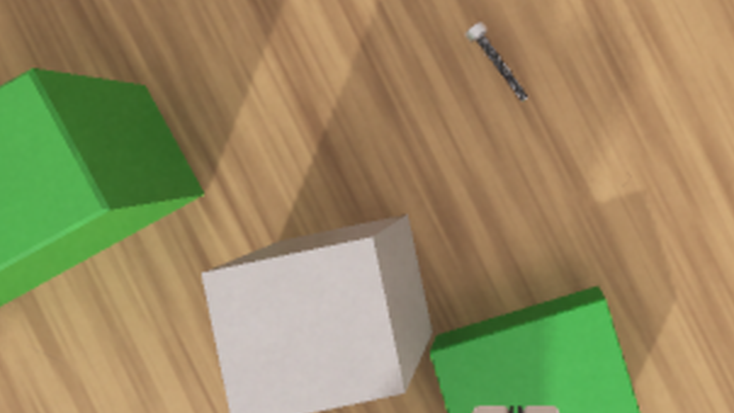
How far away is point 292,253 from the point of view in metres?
0.192

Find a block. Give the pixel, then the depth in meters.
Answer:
(538, 363), 0.218 meters

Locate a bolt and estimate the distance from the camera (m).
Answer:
[494, 57], 0.227 m

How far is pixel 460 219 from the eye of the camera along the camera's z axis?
0.239 metres

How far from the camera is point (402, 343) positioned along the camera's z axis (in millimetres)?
197

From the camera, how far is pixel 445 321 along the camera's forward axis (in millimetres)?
244
